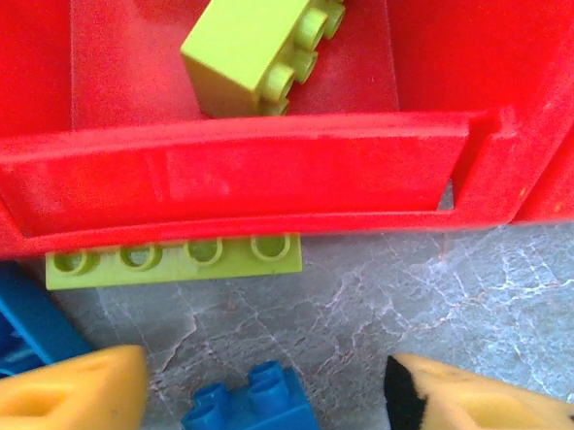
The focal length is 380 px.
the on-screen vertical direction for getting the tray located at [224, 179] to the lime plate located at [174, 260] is down
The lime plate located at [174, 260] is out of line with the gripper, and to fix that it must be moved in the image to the right.
